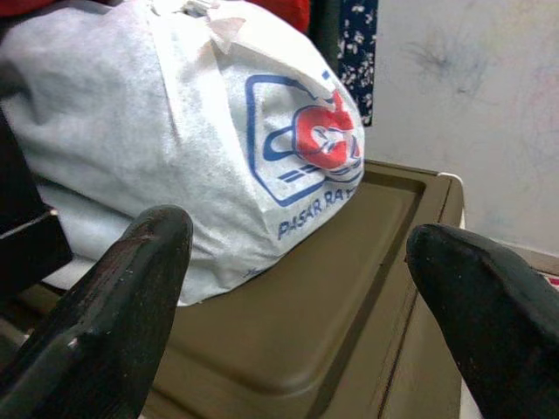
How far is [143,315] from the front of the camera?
67 millimetres

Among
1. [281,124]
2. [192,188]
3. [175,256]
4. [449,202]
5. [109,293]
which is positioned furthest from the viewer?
[449,202]

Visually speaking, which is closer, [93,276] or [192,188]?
[93,276]

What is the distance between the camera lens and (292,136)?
0.904ft

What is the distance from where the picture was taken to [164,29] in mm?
233

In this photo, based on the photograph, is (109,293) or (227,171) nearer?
(109,293)

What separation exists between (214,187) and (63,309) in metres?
0.172

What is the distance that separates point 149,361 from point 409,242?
2.97 inches

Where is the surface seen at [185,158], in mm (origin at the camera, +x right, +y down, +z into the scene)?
(-59, -32, 218)

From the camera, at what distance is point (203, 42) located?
0.767ft

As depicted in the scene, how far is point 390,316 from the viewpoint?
0.758 ft

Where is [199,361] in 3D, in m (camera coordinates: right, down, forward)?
(-0.048, 0.089, 0.208)

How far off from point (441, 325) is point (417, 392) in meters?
0.132

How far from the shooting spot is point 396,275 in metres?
0.269

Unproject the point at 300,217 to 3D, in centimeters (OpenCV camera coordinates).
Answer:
(1.6, 0.6, 29.4)

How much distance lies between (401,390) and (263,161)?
0.165 m

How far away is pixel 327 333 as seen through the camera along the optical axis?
0.734 ft

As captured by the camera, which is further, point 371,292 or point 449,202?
point 449,202

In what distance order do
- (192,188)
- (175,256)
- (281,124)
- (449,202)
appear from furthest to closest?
(449,202) → (281,124) → (192,188) → (175,256)

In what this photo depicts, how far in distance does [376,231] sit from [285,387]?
18.4 centimetres

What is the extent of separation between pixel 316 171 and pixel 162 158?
0.132 meters

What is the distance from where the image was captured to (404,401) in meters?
0.183

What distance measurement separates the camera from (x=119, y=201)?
23.0cm
